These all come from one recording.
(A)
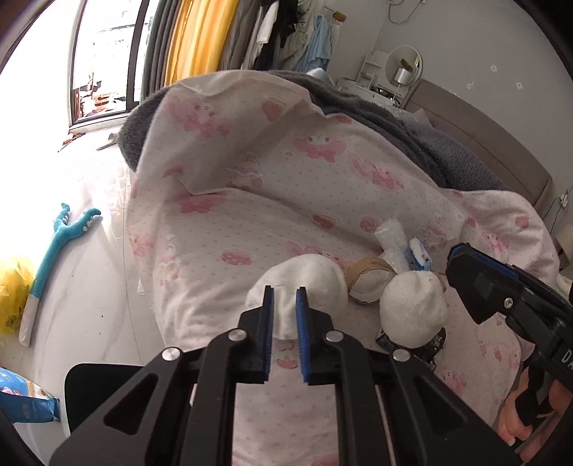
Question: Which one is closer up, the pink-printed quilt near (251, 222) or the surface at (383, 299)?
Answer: That's the surface at (383, 299).

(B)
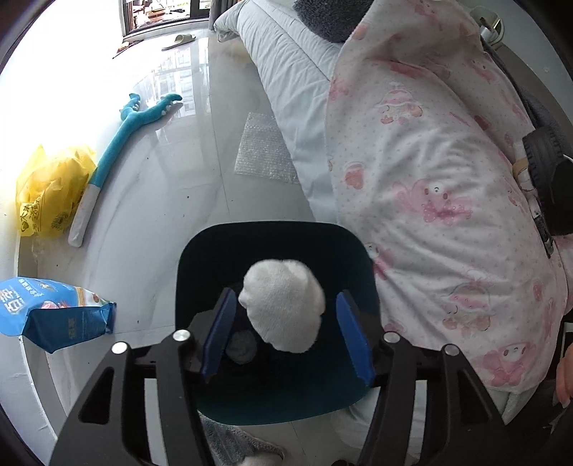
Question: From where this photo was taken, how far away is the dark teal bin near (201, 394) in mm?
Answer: The dark teal bin near (201, 394) sits about 184mm away.

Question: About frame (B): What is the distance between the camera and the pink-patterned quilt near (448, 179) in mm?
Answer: Depth: 153mm.

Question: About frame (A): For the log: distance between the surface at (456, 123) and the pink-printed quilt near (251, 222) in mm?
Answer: The distance is about 2000mm.

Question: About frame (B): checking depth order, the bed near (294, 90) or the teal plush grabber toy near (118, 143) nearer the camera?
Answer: The bed is nearer the lens.

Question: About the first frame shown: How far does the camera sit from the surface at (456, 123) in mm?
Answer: 1229mm.

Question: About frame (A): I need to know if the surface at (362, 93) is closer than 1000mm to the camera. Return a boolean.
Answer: false

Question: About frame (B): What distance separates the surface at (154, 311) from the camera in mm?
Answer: The depth is 420mm.

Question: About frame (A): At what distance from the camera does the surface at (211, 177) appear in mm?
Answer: I'd say 249mm.

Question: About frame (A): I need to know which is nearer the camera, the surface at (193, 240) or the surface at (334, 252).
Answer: The surface at (193, 240), it seems.

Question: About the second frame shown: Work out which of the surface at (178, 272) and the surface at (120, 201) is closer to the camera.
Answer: The surface at (178, 272) is nearer the lens.

